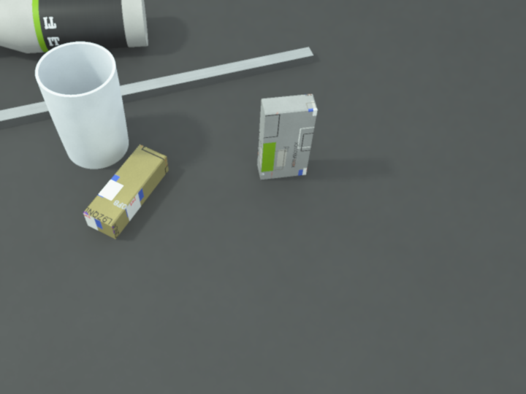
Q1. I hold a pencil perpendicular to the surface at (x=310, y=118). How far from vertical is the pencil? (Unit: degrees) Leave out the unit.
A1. 90

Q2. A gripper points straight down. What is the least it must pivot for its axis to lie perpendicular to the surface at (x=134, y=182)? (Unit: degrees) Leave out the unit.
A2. 0

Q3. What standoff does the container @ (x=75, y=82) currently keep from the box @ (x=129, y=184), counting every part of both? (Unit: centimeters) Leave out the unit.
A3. 1.3

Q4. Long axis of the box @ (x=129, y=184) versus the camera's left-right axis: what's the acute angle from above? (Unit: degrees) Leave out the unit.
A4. 63

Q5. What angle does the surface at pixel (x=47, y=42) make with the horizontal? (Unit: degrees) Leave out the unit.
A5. 86

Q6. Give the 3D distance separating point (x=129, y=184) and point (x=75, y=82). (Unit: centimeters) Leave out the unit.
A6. 8.2

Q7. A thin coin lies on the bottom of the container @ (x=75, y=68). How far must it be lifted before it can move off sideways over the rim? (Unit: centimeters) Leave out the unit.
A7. 6.8

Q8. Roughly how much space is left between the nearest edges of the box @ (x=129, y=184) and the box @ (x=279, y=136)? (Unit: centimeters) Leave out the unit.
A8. 6.3

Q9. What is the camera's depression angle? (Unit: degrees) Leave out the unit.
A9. 56

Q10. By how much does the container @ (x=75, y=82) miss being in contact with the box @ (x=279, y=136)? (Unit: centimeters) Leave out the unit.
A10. 9.3

